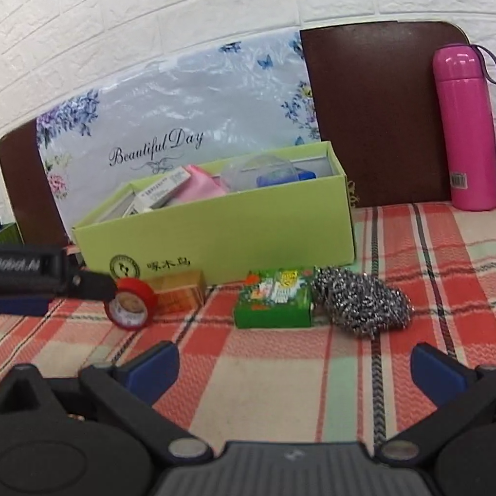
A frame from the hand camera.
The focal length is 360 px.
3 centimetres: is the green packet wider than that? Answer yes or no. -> Yes.
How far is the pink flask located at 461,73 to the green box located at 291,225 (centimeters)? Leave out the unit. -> 25.7
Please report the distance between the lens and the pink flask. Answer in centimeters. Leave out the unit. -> 33.4
